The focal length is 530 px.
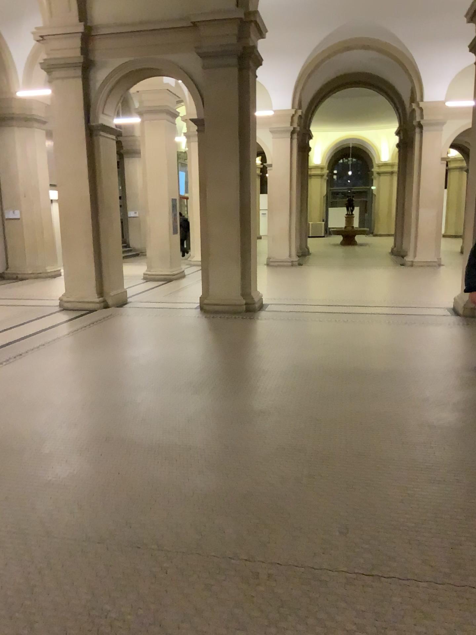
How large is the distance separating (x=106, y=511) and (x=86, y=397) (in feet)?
6.43

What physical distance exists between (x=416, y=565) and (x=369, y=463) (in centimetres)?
102

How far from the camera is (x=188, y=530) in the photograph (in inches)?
110

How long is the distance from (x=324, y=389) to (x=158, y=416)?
1.57 meters

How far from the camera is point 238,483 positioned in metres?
3.26

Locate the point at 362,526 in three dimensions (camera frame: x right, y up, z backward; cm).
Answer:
(66, -114, -280)

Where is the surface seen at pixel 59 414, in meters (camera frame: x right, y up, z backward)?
(-1.48, -0.87, -4.41)

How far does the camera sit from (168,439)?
3.92 metres

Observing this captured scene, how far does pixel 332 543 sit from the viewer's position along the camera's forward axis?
266 centimetres

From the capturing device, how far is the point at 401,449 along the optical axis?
145 inches

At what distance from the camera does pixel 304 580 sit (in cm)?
239

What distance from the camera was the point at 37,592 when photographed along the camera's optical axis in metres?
2.33

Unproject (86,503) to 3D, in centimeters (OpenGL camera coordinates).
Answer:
(-87, -112, -305)

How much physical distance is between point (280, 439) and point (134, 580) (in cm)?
171

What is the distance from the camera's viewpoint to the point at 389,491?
3141 millimetres

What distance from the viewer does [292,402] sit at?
4625 mm
